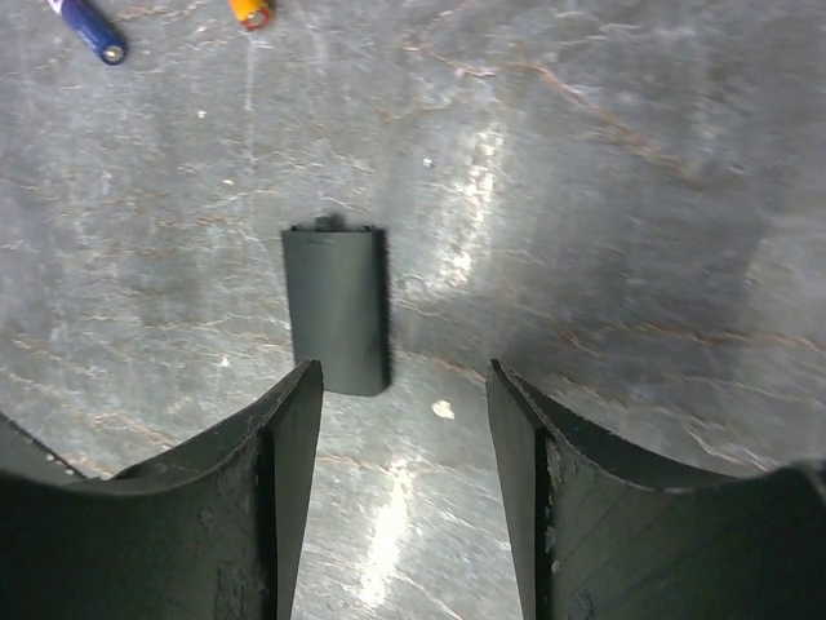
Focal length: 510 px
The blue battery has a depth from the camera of 0.185 meters.
